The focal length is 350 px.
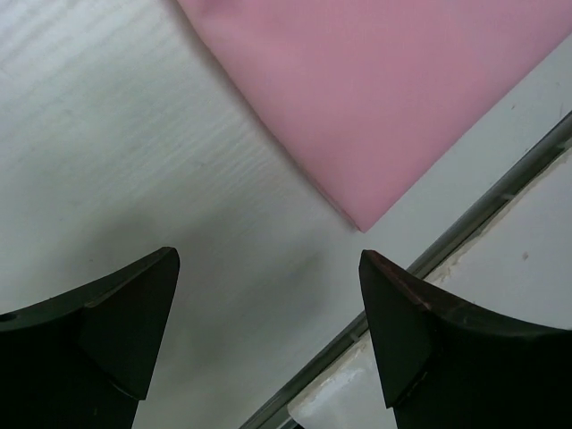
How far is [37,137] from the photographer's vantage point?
0.422 feet

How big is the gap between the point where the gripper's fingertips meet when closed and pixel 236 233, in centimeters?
2.7

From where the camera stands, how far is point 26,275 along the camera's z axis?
141 millimetres

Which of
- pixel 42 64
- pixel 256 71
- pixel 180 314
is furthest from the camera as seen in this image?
pixel 180 314

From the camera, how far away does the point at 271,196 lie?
0.170 m

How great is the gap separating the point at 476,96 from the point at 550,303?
7.69 inches

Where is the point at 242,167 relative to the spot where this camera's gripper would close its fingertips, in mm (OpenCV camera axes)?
(-11, -40, 12)

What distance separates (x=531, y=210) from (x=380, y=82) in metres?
0.153

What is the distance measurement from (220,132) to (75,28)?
2.48 inches

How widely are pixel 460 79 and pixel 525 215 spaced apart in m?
0.112

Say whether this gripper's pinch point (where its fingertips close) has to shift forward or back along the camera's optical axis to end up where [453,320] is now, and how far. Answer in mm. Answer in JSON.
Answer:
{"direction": "back", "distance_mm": 75}

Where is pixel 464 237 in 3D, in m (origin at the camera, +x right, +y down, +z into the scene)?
(0.122, 0.013, 0.230)

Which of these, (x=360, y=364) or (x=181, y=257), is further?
(x=360, y=364)

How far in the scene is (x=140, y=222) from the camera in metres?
0.152

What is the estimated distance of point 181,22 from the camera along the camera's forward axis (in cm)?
13.5

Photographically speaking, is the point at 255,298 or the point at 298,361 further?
the point at 298,361

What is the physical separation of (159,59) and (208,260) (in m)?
0.089

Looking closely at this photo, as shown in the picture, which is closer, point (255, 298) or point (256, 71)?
point (256, 71)

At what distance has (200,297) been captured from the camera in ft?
0.566

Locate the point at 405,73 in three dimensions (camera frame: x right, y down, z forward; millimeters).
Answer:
(64, -73, 178)

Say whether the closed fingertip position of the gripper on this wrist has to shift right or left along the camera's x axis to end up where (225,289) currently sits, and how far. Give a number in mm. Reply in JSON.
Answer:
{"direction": "left", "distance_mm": 22}

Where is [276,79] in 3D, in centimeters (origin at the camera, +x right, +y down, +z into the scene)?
(-0.1, -6.1, 15.5)

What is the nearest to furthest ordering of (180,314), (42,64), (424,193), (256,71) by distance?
(42,64)
(256,71)
(180,314)
(424,193)

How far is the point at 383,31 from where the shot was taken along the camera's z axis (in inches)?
6.55

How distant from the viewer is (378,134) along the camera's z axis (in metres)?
0.182

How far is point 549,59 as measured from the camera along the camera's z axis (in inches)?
8.31

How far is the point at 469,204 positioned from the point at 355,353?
0.119 meters
